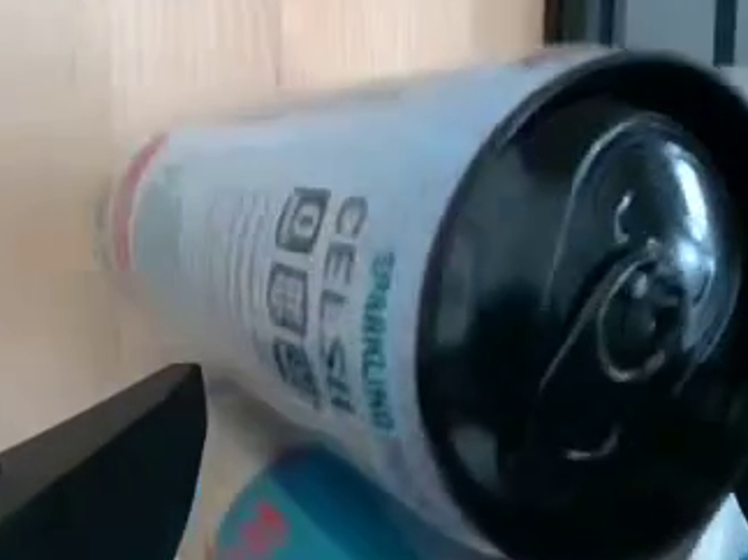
1. How far is the dark-topped silver can seen at (573, 329) laterally from where the fingertips are? A rough figure will do.
About 14 mm to the right.
2. Give the vertical distance between the gripper's pointing direction and the dark-topped silver can seen at (573, 329) in the hand-mounted camera view. A rough figure will do.
Looks like 17 mm up.
